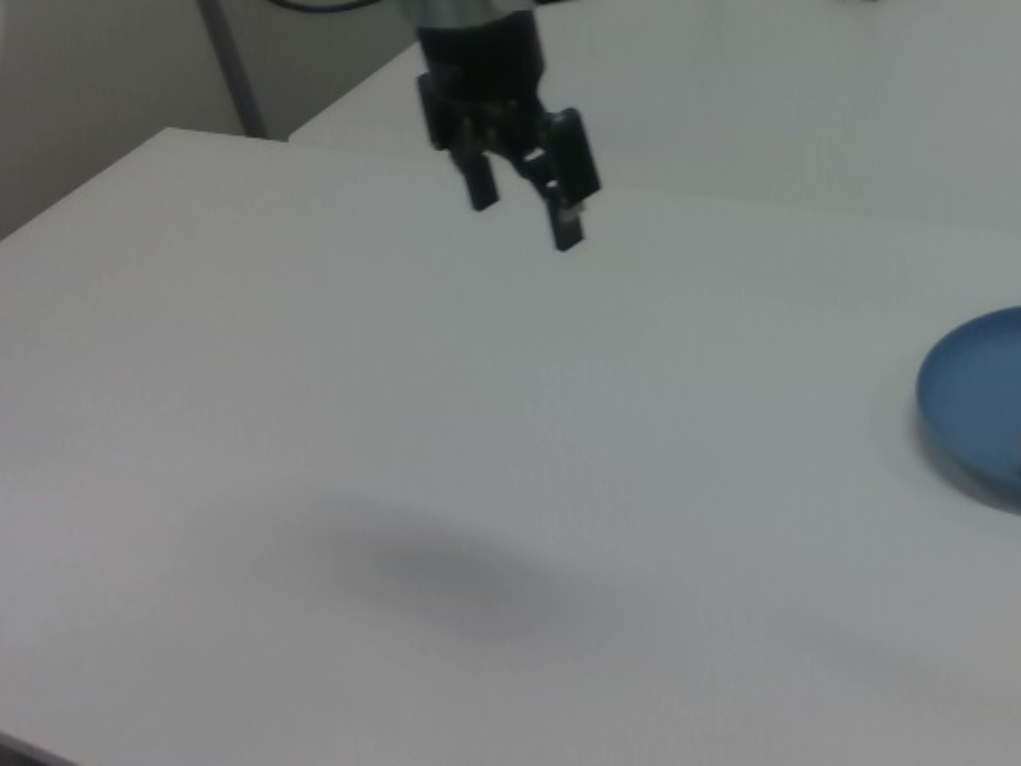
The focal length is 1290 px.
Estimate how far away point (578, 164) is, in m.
0.814
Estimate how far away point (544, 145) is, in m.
0.802
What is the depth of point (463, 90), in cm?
79.7
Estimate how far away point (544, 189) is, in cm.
83.1
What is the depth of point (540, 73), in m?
0.819
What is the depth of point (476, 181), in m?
0.910
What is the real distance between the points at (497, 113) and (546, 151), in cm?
4.8
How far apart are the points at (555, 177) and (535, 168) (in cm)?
2.3
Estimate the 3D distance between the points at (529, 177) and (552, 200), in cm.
2.1
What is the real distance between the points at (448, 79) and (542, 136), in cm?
6.8
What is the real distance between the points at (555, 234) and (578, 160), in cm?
6.4
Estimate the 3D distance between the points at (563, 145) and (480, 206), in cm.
14.0
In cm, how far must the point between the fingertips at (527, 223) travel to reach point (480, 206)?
4.5
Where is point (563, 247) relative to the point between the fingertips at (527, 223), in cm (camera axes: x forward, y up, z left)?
-3.7, -1.7, -2.8
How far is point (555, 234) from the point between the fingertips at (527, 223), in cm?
5.1
